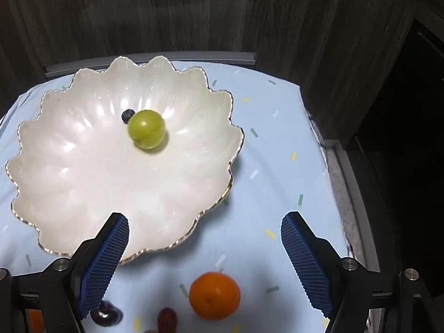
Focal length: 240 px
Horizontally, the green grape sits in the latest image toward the left.
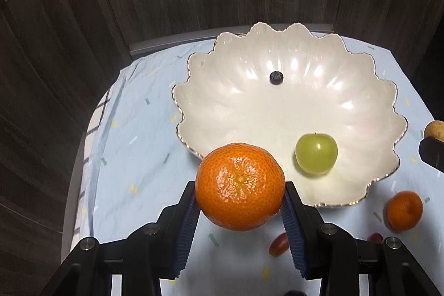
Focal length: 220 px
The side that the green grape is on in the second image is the right.
